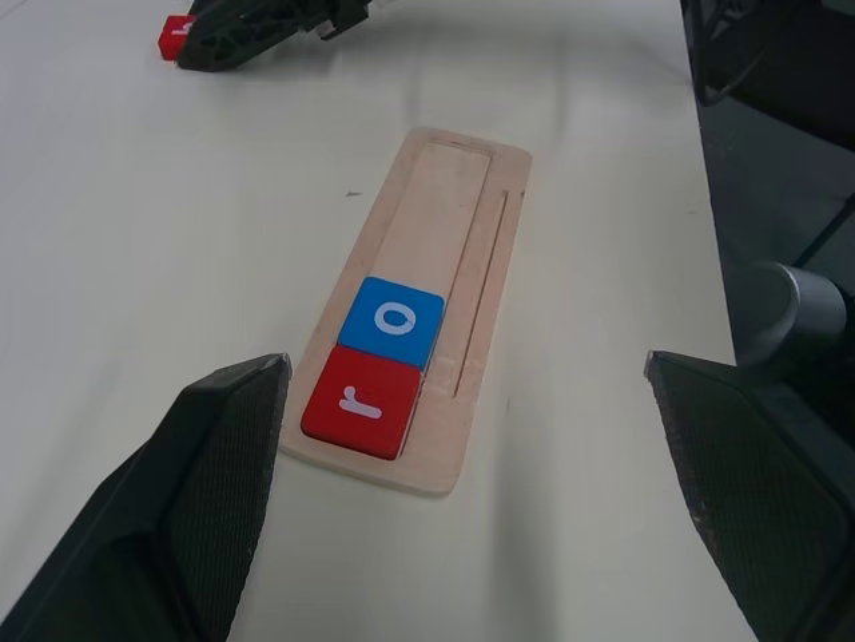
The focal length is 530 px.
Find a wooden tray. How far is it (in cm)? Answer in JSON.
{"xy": [466, 201], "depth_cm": 20.6}
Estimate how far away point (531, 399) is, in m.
0.163
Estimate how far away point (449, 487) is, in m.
0.140
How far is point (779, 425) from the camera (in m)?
0.068
